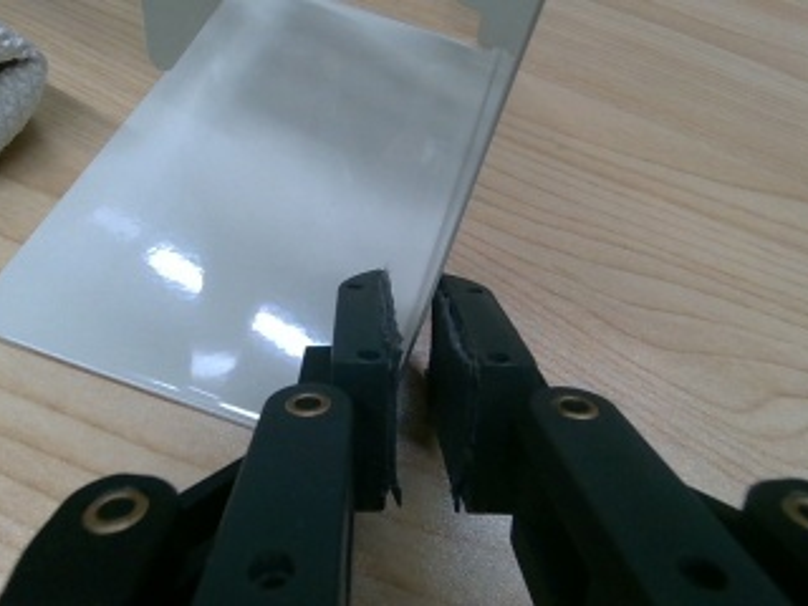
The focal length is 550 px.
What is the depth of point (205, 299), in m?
0.12
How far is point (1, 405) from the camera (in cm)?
10.3
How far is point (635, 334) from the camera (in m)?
0.12
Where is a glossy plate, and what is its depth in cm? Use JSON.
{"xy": [279, 180], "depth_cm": 13.7}
